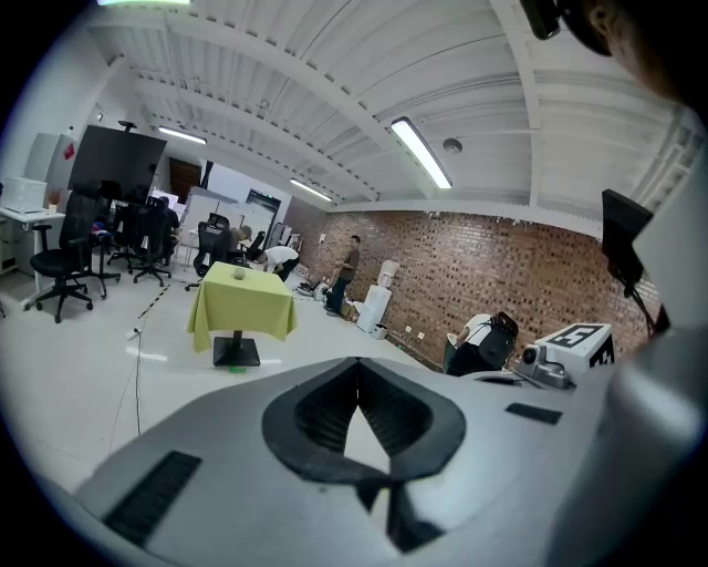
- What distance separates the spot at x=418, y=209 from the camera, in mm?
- About 2928 mm from the camera.
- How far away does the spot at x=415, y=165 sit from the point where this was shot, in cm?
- The depth is 226.3 cm.
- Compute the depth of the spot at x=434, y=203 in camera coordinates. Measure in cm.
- Somewhere near 270.2 cm.
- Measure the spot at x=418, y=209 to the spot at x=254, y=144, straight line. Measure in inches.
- Straight line: 151.8 in.
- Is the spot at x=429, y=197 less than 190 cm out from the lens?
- no
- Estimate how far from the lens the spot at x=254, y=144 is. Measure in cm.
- 281.4 cm from the camera.
